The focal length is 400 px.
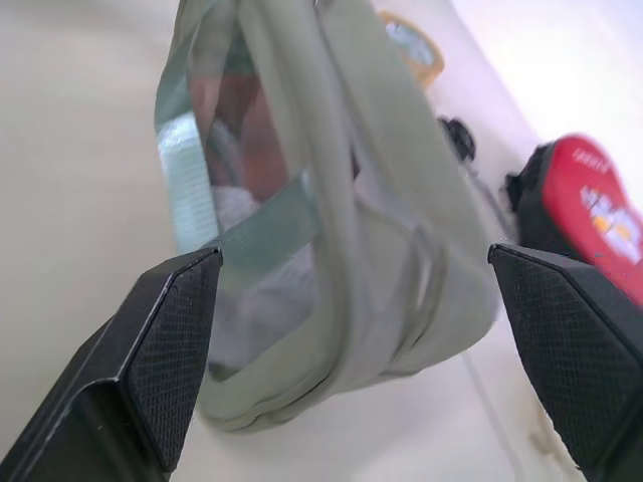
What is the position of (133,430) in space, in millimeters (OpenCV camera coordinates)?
(-28, 29, 60)

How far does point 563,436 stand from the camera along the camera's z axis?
0.238 ft

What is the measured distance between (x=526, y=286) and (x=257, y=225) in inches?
3.44

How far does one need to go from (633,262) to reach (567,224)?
93 mm

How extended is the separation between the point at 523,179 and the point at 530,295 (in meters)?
0.430

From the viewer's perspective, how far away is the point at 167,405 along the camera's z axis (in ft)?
0.221

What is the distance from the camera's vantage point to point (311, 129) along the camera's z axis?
0.119 meters

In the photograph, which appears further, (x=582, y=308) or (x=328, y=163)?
(x=328, y=163)

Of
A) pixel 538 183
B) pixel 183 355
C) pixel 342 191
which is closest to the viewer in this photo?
pixel 183 355

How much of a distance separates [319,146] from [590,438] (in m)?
0.092

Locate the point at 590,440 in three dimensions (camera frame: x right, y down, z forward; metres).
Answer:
(0.046, 0.033, 0.065)

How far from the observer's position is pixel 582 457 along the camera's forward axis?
0.067 metres

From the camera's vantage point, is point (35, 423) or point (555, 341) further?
point (555, 341)

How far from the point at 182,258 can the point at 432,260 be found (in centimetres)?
7.8

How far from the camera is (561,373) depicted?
0.239 feet

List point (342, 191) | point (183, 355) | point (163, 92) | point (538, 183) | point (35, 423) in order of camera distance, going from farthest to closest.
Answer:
1. point (538, 183)
2. point (163, 92)
3. point (342, 191)
4. point (183, 355)
5. point (35, 423)

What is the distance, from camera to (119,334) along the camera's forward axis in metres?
0.062

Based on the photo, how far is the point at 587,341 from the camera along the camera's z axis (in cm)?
6.6

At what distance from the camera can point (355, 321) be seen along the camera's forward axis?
0.413 ft

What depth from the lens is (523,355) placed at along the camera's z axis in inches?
3.44

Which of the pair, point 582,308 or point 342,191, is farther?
point 342,191

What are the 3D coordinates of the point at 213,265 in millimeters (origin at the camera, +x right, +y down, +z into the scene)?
(-25, 6, 97)

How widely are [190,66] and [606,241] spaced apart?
0.433 metres
